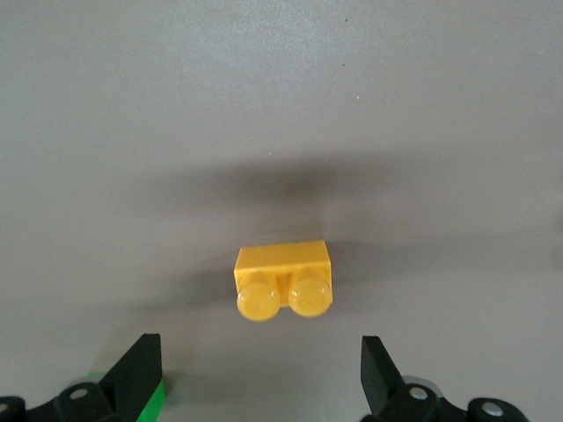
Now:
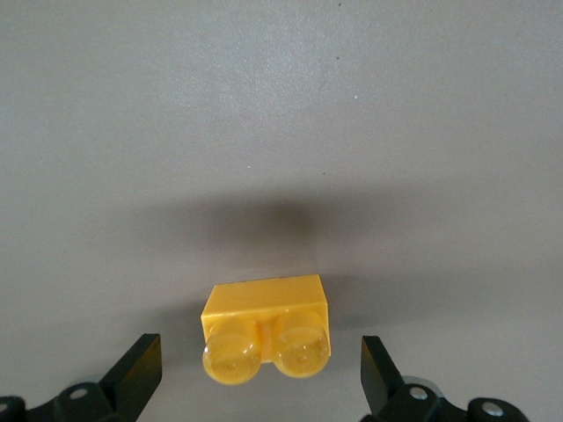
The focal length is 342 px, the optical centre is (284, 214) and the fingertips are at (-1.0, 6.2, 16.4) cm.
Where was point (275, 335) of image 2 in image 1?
[290, 285]
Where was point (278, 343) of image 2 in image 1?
[293, 291]
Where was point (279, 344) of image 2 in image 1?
[293, 292]
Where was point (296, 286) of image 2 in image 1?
[306, 249]
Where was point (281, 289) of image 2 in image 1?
[294, 252]
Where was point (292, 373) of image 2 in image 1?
[304, 312]
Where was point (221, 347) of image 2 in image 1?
[250, 294]
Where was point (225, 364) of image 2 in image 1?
[253, 305]
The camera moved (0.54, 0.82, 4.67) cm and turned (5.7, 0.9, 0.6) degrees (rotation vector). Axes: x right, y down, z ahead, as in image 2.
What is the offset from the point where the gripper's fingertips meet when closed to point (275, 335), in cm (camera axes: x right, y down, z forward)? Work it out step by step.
In image 1: (290, 285)
Lens distortion: small
With the camera's turn undone = (290, 285) rotated by (-5.7, -0.9, -0.6) degrees = (286, 321)
Parallax in y = 321 - 335 = -14 px
Pixels from centre = 321 - 214 = 107 px
Depth = (focal length × move down - pixels from centre × move ahead) / parallax = (342 × 0.82 - 107 × 4.67) / (-14) = (280.44 - 499.69) / (-14) = -219.25 / (-14) = 15.7 cm
Right of the camera = (x - centre x) × depth / focal length = (275 - 284) × 15.7 / 342 = -0.4 cm
Down from the camera = (y - centre y) × depth / focal length = (335 - 214) × 15.7 / 342 = 5.6 cm
From the fingertips = (right, down, depth) - fingertips = (-0.4, 5.6, 15.7) - (-1.0, 6.2, 16.4) = (0.6, -0.6, -0.7) cm
Between the fingers? yes
